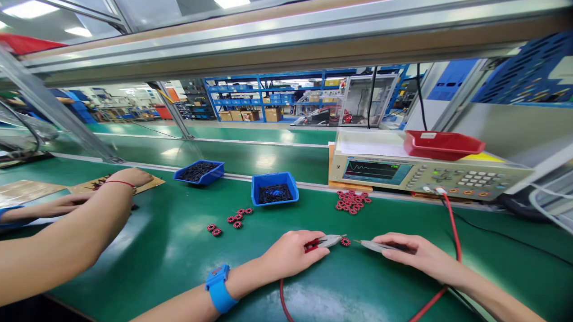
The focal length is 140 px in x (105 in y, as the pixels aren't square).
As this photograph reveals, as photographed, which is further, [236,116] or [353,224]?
[236,116]

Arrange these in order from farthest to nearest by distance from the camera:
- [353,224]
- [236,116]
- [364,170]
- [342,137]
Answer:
[236,116] → [342,137] → [364,170] → [353,224]

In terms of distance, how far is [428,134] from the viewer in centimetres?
39.6

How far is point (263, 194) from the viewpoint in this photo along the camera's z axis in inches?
16.76

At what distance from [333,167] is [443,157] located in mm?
252

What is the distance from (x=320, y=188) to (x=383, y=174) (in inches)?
7.35

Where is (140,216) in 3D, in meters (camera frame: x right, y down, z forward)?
(-0.409, 0.208, 0.397)

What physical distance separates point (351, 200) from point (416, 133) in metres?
0.327

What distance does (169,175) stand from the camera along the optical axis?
59.7 centimetres

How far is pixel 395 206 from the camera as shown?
0.369 meters

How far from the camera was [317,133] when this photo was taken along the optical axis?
1.234 metres

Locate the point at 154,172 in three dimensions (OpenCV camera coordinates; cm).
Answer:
(-56.6, 6.7, 61.5)

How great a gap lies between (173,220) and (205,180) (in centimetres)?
16.2

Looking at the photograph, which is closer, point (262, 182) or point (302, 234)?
point (302, 234)

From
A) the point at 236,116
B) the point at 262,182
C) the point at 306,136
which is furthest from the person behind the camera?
the point at 236,116

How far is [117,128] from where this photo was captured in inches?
238.56

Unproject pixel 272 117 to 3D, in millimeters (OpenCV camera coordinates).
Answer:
(-443, -1882, 4688)

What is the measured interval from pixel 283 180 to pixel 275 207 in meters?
0.118

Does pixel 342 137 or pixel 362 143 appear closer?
pixel 362 143

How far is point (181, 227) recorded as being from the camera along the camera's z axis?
349mm

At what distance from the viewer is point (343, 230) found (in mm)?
313

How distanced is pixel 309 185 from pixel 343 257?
254mm

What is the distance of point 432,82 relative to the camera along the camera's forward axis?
0.931m
